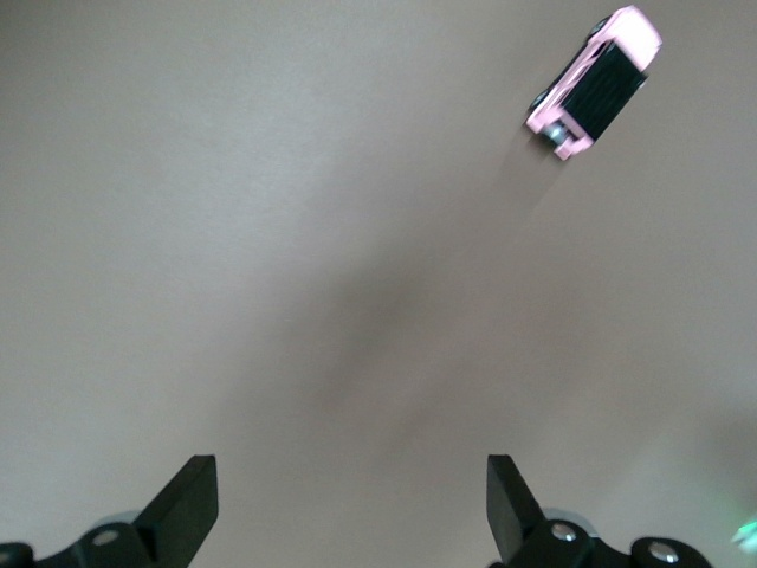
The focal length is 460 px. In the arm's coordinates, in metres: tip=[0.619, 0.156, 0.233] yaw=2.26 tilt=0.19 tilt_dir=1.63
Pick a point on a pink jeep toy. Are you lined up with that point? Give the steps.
Pink jeep toy: pixel (584, 99)
Where the gripper would land: (327, 311)
Error right in the picture: about 0.202 m
Error up in the picture: about 0.164 m
Picture right, in the arm's axes = (cos(yaw), sin(yaw)) = (cos(2.26), sin(2.26)) = (-0.636, 0.772)
Picture up, in the arm's axes = (-sin(yaw), cos(yaw)) = (-0.772, -0.636)
Move = error right * picture right + error up * picture up = 0.202 * (-0.636, 0.772) + 0.164 * (-0.772, -0.636) = (-0.255, 0.052) m
New position = tip + move = (0.619, 0.156) + (-0.255, 0.052) = (0.364, 0.208) m
Length of the move = sqrt((-0.255)^2 + 0.052^2) = 0.260 m
Lined up (within 0.02 m)? 0.260 >= 0.02, so no
